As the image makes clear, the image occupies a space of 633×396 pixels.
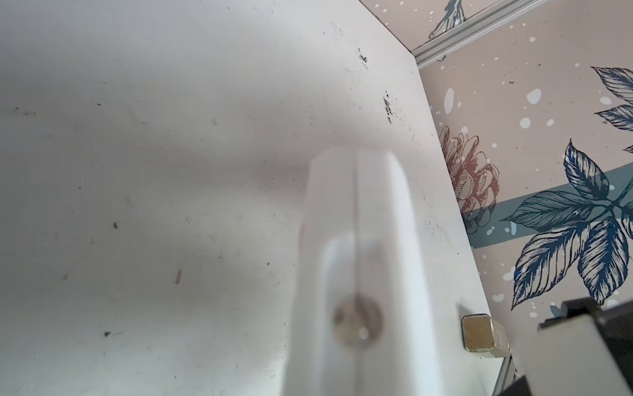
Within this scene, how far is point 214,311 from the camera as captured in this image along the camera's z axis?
0.709ft

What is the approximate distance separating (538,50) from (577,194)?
1.057ft

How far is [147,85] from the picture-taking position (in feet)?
0.71

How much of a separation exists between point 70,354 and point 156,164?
0.10 m

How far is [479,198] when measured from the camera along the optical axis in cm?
75.0

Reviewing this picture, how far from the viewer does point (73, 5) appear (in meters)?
0.20

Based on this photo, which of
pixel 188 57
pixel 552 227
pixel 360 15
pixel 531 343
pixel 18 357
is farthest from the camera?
pixel 552 227

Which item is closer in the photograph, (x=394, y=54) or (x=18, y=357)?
(x=18, y=357)

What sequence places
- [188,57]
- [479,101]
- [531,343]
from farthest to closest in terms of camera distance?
1. [479,101]
2. [188,57]
3. [531,343]

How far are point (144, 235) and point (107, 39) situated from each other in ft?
0.38

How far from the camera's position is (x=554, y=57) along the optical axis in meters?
0.64

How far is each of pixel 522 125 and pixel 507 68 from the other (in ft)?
0.46

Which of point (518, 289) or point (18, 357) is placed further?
point (518, 289)

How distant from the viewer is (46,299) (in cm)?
16.1

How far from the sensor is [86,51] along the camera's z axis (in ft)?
0.64

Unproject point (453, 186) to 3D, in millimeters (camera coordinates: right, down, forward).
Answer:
(361, -30, 796)

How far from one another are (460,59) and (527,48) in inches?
6.36

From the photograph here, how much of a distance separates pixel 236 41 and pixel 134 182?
6.19 inches

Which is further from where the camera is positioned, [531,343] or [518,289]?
[518,289]

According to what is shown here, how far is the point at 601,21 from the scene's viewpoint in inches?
22.65

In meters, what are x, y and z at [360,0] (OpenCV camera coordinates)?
(0.093, -0.392, 0.629)

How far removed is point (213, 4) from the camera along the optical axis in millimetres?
279

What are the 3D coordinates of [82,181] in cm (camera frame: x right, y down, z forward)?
(-11.7, -1.0, 18.0)
